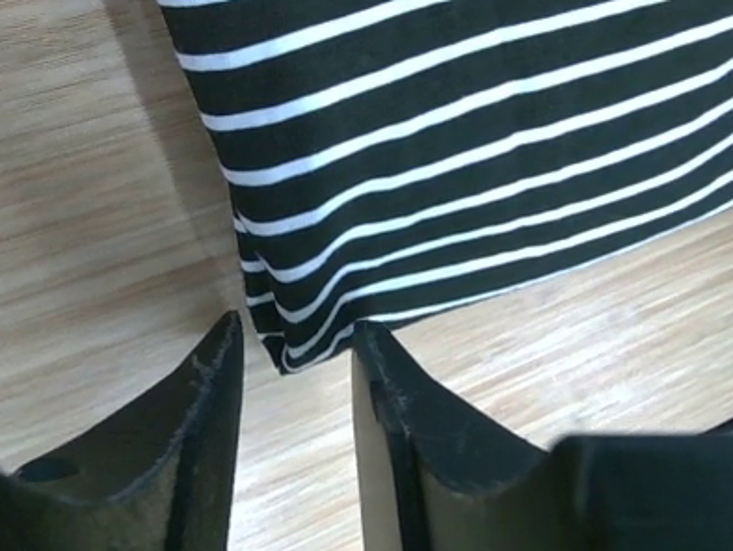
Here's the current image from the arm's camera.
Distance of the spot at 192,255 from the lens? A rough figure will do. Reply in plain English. I'd say 14 cm.
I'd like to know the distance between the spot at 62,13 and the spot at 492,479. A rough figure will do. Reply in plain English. I'd say 9 cm.
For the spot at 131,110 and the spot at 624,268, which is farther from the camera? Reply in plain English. The spot at 624,268 is farther.
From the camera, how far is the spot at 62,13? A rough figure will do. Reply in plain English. It's 11 cm away.
